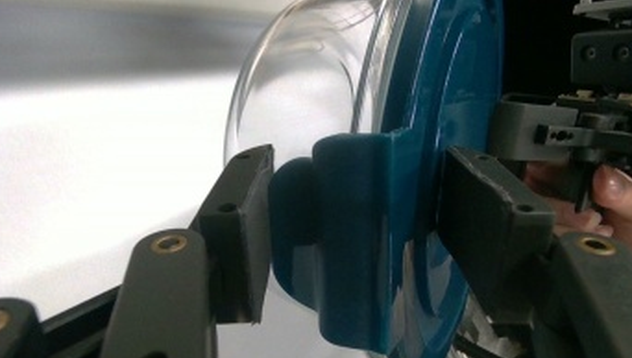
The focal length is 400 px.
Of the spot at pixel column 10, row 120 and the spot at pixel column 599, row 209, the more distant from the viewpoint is the spot at pixel column 599, row 209.
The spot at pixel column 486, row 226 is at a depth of 86 millimetres.
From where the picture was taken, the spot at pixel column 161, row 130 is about 238 millimetres away.
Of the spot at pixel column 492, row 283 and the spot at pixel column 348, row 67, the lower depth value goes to the spot at pixel column 492, row 283.
